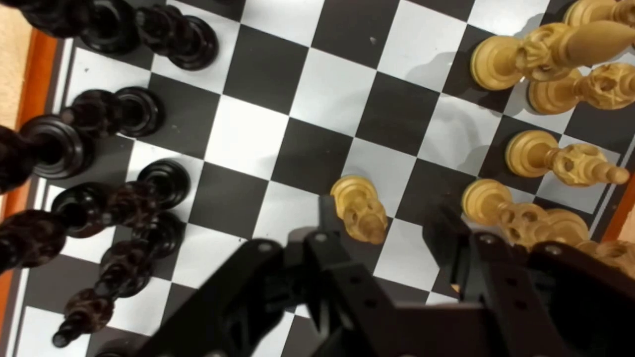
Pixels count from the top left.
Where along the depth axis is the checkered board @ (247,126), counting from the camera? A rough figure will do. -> 21 centimeters
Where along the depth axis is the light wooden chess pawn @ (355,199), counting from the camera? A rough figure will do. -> 18 centimeters
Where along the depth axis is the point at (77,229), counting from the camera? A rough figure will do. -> 20 centimeters
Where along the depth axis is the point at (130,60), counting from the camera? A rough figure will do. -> 20 centimeters
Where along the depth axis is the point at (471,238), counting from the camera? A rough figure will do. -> 13 centimeters
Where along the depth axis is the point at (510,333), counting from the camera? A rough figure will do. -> 7 centimeters
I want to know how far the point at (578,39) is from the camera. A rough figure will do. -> 14 centimeters
